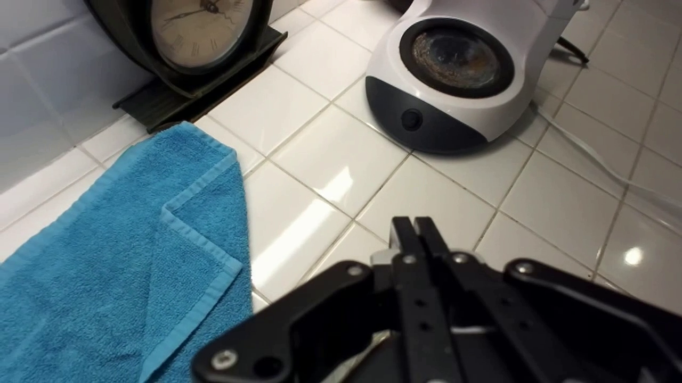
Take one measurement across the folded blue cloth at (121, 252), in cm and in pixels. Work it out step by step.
Actual size ≈ 19.3 cm
Opposite edges: (14, 252), (249, 252)
Size in the image = 249 − 14 = 235 px
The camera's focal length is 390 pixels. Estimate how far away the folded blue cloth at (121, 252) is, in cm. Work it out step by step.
Distance from the camera = focal length × actual size ÷ size in the image = 390 × 19.3 ÷ 235 = 32.0 cm
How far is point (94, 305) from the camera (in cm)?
31.3
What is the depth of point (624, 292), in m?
0.385
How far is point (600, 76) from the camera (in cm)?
57.4
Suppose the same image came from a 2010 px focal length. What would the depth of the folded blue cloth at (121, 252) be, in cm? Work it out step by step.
Distance from the camera = focal length × actual size ÷ size in the image = 2010 × 19.3 ÷ 235 = 165.1 cm
